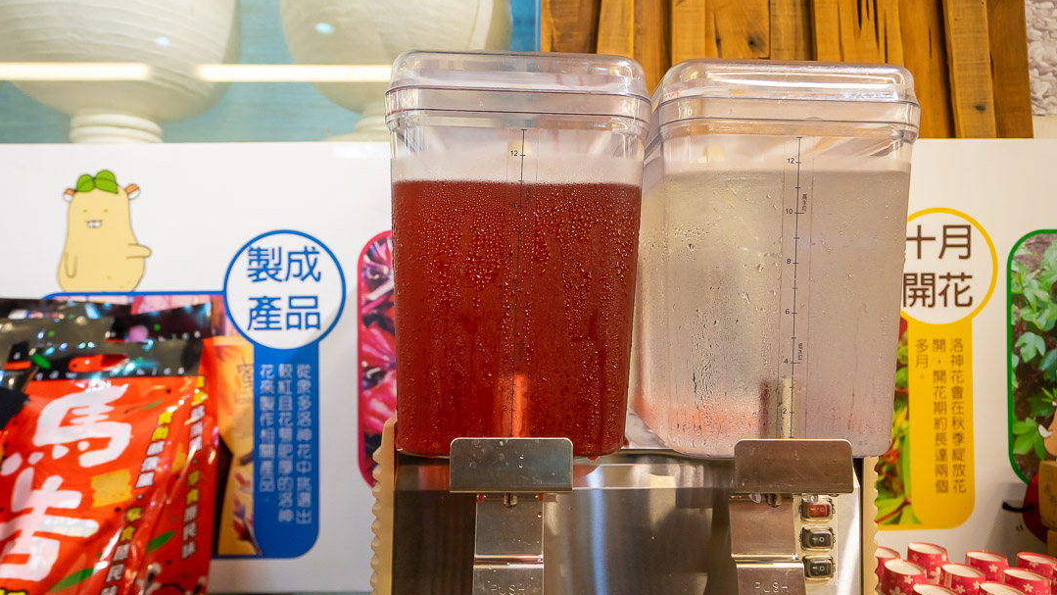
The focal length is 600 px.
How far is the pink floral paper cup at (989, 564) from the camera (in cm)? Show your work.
Edges: (965, 555), (1009, 566)
True size ≈ 6.9 cm
Size in the image = √((1009 - 965)² + (566 - 555)²) = 45 px
Distance from the camera = focal length · true size / size in the image = 600 · 6.9 / 45 = 92.0 cm
